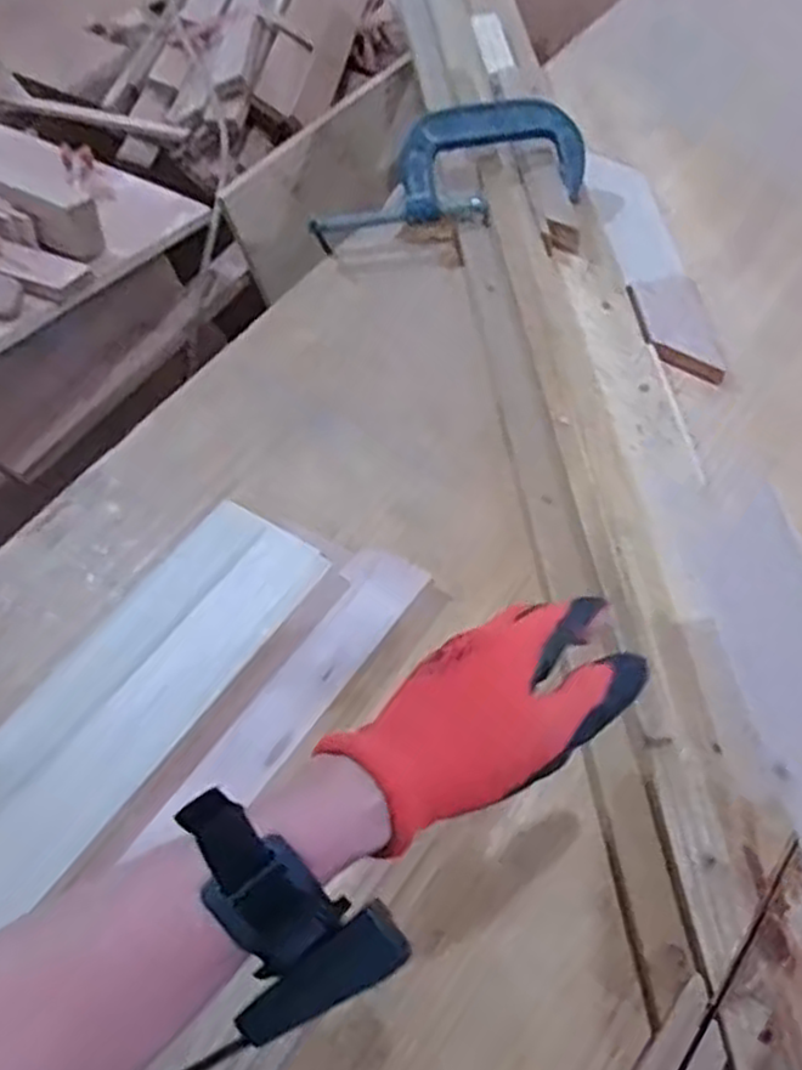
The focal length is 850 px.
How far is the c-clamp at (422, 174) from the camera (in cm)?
81.2
